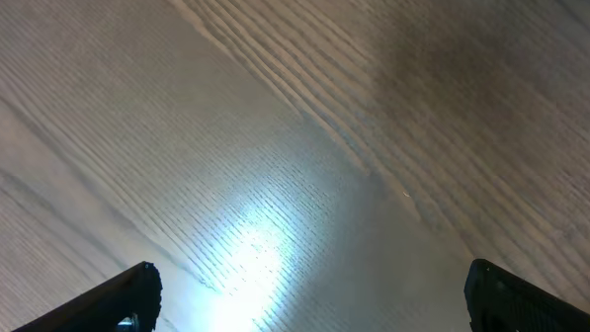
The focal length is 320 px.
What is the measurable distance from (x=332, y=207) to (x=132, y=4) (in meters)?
0.27

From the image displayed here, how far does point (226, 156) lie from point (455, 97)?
0.680ft

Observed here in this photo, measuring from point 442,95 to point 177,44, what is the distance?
24.2 cm

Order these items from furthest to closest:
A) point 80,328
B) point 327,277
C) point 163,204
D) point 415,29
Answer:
1. point 163,204
2. point 327,277
3. point 415,29
4. point 80,328

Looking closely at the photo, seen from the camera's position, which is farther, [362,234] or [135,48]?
[135,48]

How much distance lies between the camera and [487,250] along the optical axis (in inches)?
10.59

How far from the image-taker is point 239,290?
31.2cm

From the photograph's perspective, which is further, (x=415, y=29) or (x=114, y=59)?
(x=114, y=59)

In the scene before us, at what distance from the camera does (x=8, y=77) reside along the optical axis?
0.34m

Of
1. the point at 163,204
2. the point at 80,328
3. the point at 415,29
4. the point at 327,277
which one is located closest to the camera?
the point at 80,328

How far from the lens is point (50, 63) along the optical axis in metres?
0.33

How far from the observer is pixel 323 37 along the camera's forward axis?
278 millimetres

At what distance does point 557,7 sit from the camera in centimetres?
24.3

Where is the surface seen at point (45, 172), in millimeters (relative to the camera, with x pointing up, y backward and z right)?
(-7, -339, -258)

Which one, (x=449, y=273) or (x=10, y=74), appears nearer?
(x=449, y=273)

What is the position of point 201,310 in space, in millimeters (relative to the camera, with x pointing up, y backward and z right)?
(-144, -322, -93)

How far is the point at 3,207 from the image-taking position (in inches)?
13.87

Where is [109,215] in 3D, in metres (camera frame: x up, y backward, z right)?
(-0.051, -0.330, -0.188)

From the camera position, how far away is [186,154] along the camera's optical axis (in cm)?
30.9

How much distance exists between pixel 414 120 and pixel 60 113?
345 mm

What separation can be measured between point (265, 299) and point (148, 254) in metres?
0.13

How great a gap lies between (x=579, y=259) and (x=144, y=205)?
1.290 ft

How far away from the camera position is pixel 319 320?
0.988 feet
